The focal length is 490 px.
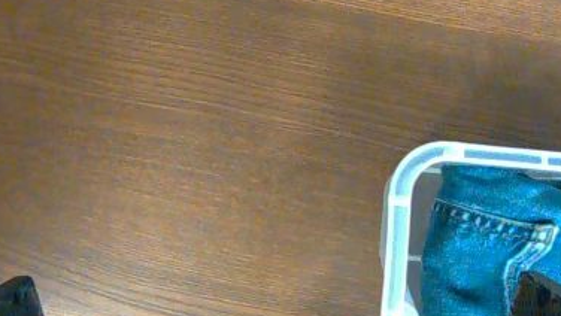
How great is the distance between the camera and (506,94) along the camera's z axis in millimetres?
378

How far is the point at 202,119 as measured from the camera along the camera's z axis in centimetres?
39.1

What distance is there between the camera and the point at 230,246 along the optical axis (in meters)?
0.391

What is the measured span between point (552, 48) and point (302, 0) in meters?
0.202

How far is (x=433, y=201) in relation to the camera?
292 mm

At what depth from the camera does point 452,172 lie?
27.9 centimetres

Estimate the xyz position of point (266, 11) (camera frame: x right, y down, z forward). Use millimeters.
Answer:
(-12, -119, 387)

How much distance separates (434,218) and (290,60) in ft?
0.565

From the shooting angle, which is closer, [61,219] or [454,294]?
[454,294]

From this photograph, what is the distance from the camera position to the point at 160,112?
39.3 cm

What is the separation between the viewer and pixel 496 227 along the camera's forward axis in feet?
0.899

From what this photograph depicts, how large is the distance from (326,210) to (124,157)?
168 mm

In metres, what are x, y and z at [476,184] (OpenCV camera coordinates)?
(0.110, 0.014, 0.274)

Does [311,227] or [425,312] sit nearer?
[425,312]

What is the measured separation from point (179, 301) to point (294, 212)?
0.383ft

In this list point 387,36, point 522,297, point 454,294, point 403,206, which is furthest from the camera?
point 387,36

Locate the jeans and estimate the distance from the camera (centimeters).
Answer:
(503, 263), 27.7 centimeters

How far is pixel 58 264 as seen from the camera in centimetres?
39.9
